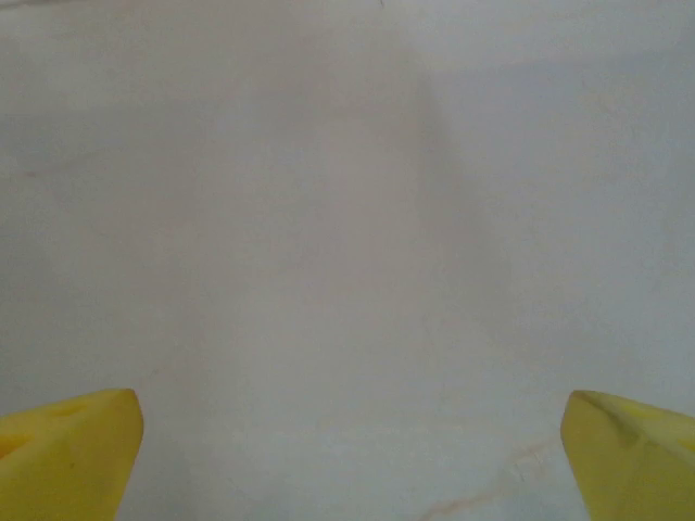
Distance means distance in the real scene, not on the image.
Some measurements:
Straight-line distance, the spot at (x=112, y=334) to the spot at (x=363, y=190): 12.4 cm.
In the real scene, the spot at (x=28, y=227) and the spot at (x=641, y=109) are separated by 31.3 cm, point to point.
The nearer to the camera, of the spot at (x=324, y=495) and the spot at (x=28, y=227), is the spot at (x=324, y=495).
